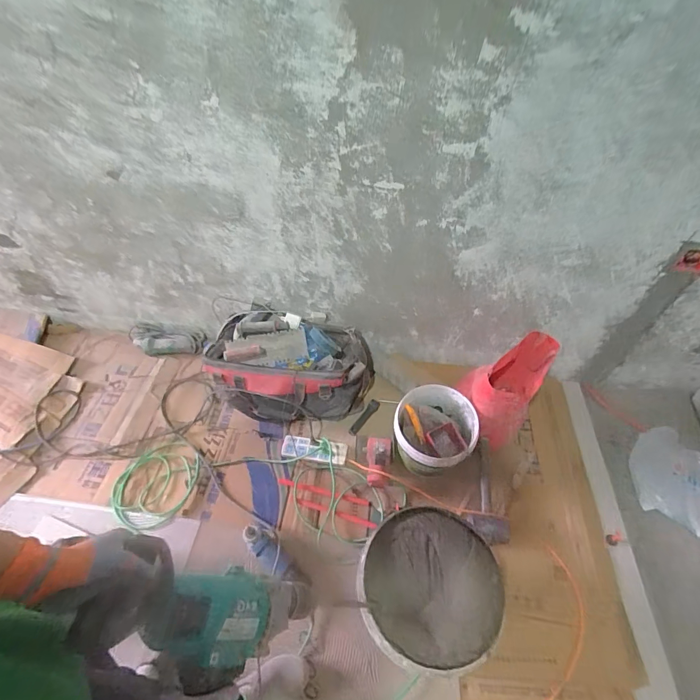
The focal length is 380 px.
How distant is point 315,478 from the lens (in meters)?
1.273

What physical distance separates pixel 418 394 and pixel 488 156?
68.5 cm

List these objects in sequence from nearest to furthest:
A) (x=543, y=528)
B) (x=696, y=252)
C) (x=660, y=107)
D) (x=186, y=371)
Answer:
(x=660, y=107) → (x=696, y=252) → (x=543, y=528) → (x=186, y=371)

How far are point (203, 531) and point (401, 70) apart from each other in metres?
1.316

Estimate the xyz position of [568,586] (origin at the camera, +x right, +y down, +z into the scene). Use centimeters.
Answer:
(60.7, 65.8, 106.7)

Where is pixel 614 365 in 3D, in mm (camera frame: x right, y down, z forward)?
(931, 55, 1351)

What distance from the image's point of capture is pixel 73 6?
773 mm

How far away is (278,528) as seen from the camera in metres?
1.200

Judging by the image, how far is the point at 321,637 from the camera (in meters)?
0.993

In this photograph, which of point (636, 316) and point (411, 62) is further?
point (636, 316)

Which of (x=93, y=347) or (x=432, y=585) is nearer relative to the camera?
(x=432, y=585)

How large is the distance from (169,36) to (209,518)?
1253mm

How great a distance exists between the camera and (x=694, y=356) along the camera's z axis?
1243 millimetres

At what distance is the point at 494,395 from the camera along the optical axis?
42.88 inches

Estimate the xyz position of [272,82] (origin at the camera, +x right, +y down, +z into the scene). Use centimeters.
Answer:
(-17.3, -59.4, 85.2)

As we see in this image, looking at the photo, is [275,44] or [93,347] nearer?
[275,44]

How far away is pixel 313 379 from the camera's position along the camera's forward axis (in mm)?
1215

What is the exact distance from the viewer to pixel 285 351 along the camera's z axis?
1.289 m

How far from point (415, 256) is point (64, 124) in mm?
983

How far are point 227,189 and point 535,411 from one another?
127.3cm

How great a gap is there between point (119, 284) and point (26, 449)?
2.065ft

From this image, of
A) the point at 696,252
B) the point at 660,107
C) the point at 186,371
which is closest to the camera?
the point at 660,107

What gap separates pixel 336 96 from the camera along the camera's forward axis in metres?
0.844
